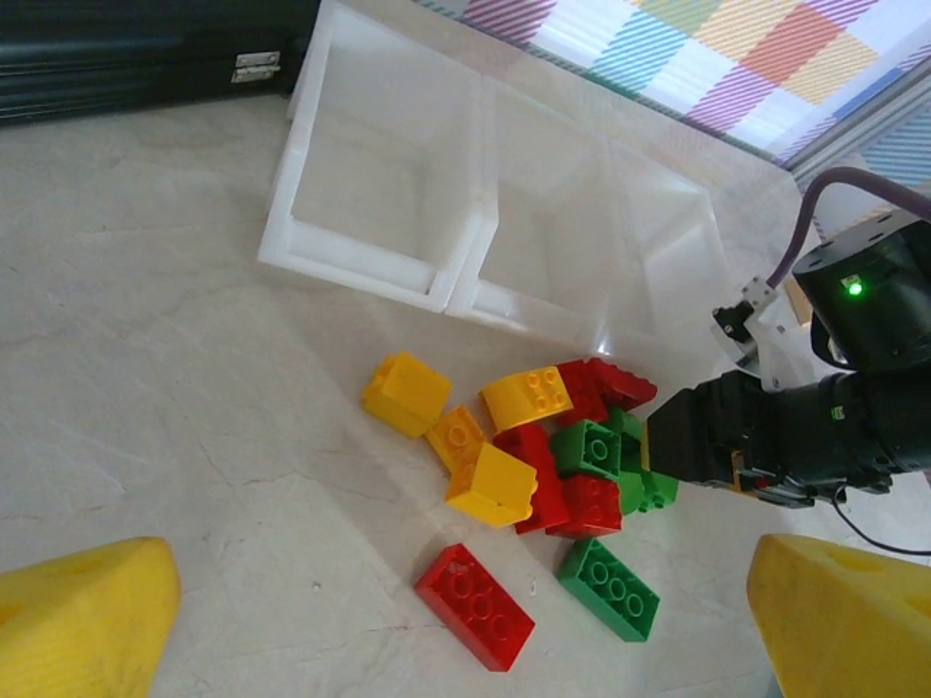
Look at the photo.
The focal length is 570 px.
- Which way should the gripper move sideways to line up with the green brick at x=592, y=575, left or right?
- Right.
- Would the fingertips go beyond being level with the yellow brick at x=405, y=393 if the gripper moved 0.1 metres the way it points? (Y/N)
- N.
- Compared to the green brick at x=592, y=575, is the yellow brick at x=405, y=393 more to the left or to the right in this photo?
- Left.
